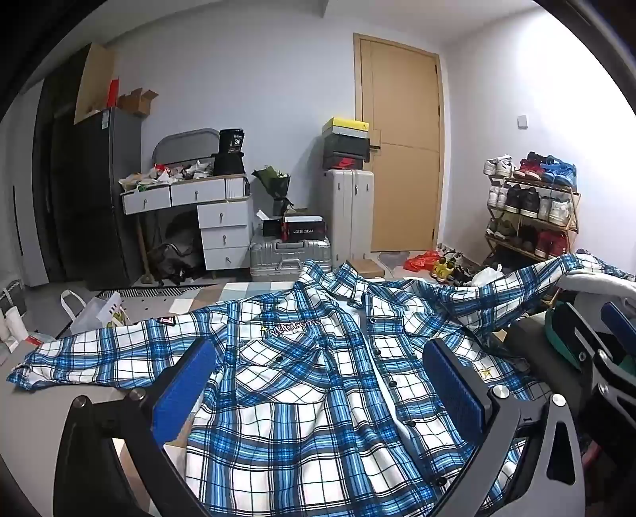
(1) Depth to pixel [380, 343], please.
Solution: It's 40.4 centimetres away.
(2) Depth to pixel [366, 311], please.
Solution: It's 44.5 centimetres away.
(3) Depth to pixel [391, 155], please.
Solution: It's 181.9 centimetres away.
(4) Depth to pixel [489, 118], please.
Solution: It's 126.5 centimetres away.
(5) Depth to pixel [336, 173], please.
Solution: It's 135.5 centimetres away.
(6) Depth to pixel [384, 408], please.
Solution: It's 26.6 centimetres away.
